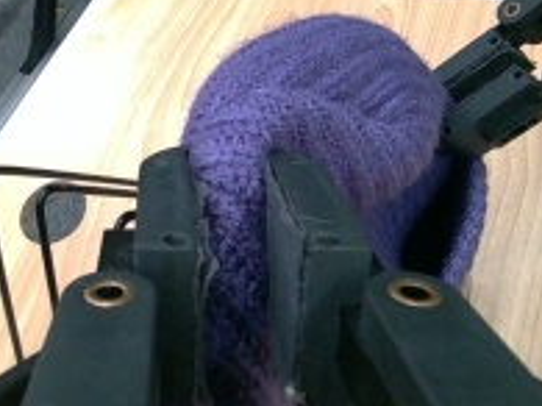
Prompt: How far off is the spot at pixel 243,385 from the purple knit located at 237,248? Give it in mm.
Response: 21 millimeters

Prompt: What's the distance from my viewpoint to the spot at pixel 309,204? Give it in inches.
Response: 3.5 inches

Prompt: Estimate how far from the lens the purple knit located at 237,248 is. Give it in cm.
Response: 9.6 centimeters

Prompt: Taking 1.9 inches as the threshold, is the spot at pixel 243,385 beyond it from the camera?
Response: yep

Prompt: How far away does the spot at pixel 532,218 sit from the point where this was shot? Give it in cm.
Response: 35.6 centimeters

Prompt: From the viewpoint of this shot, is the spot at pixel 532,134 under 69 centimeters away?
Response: yep

